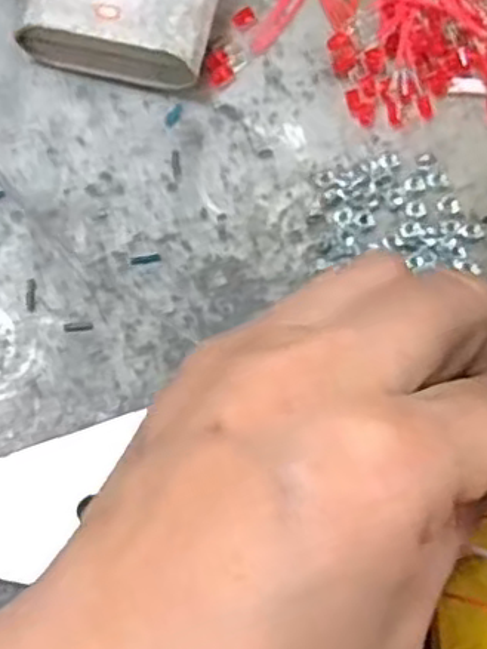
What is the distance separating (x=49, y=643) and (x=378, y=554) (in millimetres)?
61

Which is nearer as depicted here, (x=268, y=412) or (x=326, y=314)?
(x=268, y=412)

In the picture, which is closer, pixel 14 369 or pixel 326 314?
pixel 326 314

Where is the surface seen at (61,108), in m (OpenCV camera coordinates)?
(-0.065, -0.076, 0.302)

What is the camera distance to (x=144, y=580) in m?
0.150

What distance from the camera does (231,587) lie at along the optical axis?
14.2 cm

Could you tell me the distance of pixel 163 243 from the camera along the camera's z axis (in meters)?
0.293

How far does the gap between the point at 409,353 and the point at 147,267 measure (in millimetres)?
144

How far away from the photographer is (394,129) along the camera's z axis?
309mm

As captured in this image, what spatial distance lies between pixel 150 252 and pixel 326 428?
0.160 metres

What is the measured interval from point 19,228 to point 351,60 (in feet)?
0.431

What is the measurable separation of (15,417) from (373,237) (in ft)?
0.438

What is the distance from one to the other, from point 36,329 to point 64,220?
0.039 m

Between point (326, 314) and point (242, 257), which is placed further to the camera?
point (242, 257)

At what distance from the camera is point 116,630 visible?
0.487 feet

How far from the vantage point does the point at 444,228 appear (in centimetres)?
30.0

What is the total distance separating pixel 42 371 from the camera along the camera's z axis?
0.279 metres

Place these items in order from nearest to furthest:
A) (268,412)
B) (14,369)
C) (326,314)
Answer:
(268,412) → (326,314) → (14,369)

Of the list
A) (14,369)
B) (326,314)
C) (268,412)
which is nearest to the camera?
(268,412)

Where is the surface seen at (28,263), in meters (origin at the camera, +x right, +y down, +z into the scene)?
(-0.072, -0.021, 0.286)

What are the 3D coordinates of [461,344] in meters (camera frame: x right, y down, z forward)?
(0.042, 0.004, 0.171)

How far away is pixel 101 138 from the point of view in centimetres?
30.1

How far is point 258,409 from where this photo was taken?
0.150m
